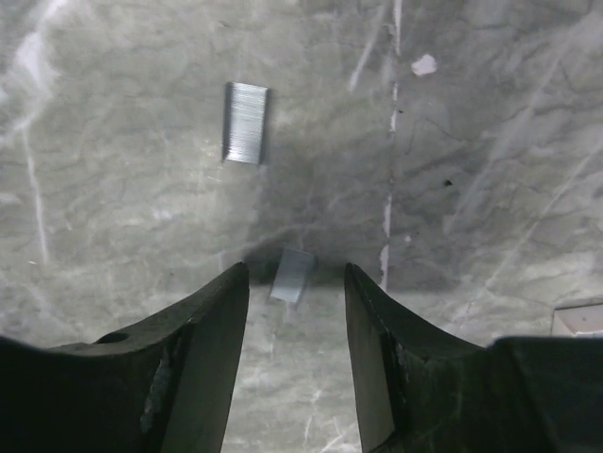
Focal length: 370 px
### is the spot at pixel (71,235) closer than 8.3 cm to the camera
Nope.

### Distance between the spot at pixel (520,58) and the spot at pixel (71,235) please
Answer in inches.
approx 6.8 in

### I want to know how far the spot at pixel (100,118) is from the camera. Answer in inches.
4.9 in.

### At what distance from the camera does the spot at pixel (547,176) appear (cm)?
Looks like 12.6 cm.

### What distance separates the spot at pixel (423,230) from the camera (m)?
0.139 m.

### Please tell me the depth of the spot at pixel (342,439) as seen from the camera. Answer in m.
That's 0.212 m.

